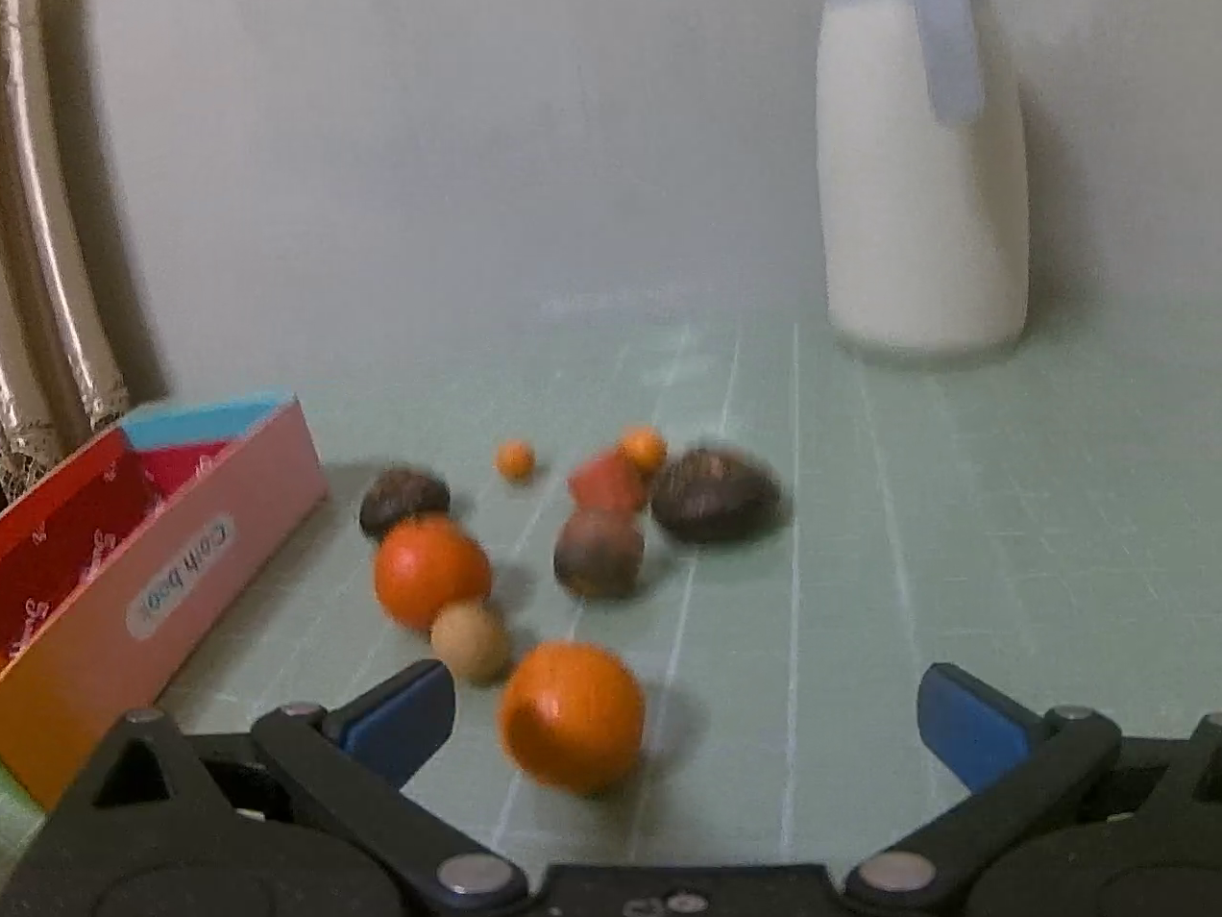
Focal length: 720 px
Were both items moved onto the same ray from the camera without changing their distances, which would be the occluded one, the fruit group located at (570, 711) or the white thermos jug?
The white thermos jug
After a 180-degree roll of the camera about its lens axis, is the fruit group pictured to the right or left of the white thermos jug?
Right
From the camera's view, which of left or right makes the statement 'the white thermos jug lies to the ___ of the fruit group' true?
Right
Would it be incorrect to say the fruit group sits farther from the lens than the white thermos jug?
Yes
